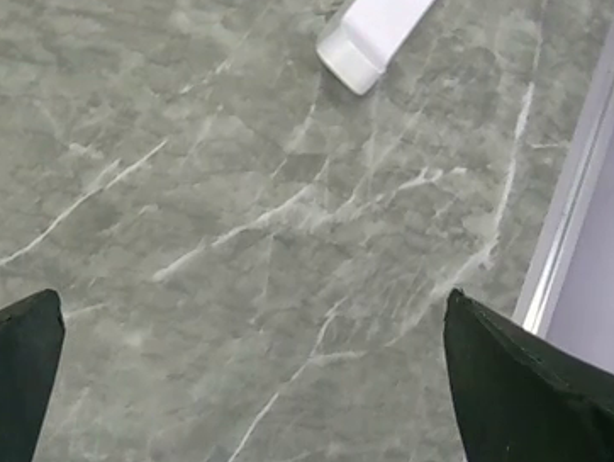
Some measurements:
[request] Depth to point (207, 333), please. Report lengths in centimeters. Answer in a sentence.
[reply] The distance between the lens and point (207, 333) is 28.6 cm.
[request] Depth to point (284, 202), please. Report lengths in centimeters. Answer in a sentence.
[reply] The distance between the lens and point (284, 202) is 30.0 cm.
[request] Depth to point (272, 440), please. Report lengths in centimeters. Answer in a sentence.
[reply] The distance between the lens and point (272, 440) is 30.2 cm.
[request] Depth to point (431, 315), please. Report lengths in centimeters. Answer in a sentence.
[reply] The distance between the lens and point (431, 315) is 34.0 cm.
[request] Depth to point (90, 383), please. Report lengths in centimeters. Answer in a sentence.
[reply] The distance between the lens and point (90, 383) is 26.4 cm.
